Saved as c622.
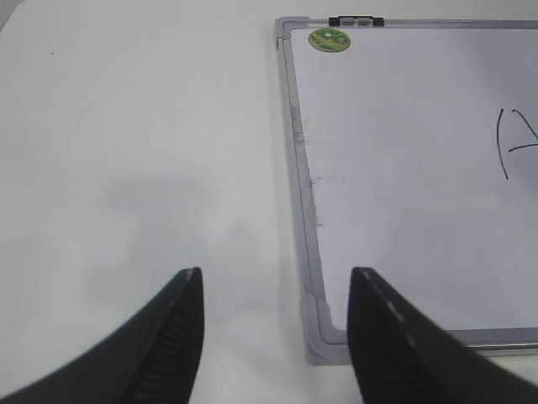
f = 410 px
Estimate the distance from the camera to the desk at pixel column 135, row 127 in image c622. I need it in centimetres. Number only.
44.1
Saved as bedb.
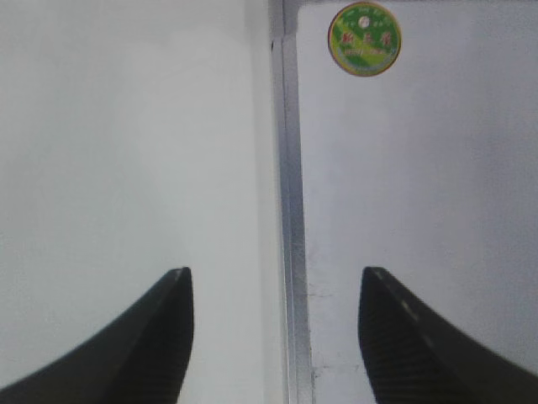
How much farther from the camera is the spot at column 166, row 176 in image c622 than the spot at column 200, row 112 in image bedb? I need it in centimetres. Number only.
10.2
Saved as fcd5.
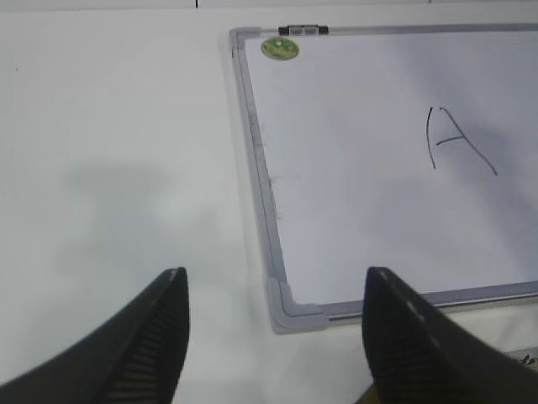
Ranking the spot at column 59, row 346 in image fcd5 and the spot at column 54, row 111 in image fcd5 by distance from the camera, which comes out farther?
spot at column 54, row 111 in image fcd5
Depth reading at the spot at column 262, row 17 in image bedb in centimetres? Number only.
30.4
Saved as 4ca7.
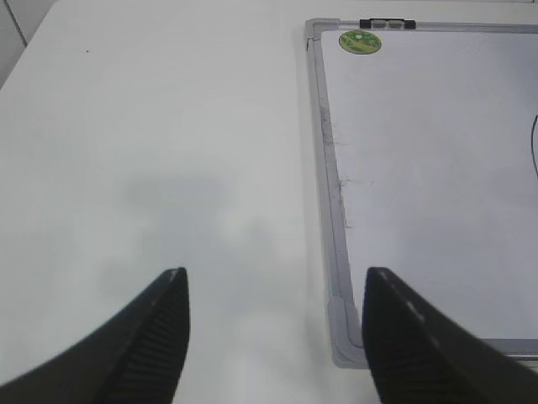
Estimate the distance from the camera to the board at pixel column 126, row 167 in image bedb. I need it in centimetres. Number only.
29.4
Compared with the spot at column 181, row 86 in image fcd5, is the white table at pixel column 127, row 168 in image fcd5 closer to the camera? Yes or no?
Yes
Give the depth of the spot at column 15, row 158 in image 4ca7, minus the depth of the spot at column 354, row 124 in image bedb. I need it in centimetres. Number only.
12.1
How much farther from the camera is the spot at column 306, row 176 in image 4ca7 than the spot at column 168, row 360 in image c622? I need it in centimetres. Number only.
32.3
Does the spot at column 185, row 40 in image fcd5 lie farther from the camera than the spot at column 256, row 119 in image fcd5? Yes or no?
Yes
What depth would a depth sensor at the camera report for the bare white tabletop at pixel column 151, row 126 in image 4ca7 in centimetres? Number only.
44.8
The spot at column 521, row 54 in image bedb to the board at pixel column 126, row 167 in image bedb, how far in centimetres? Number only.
29.6
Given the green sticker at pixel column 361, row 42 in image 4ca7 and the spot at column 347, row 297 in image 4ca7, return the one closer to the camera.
spot at column 347, row 297 in image 4ca7
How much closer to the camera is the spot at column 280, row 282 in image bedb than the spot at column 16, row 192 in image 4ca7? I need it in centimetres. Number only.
9.4
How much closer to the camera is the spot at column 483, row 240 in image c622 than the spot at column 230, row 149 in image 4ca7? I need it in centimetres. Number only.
6.9
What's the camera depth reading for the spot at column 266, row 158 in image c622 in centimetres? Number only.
42.1
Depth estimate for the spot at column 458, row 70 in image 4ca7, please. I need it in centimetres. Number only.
49.9
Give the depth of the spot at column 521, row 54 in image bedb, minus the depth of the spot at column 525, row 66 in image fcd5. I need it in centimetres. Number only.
-29.5
